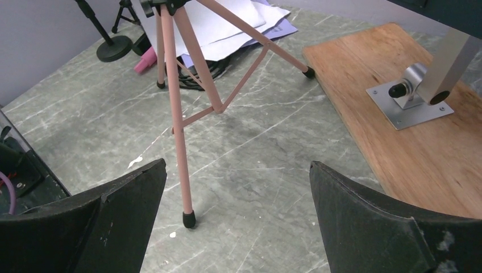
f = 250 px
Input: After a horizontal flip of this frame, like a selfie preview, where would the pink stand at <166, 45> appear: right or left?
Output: Right.
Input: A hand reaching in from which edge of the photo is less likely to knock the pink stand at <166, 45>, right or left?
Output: Right.
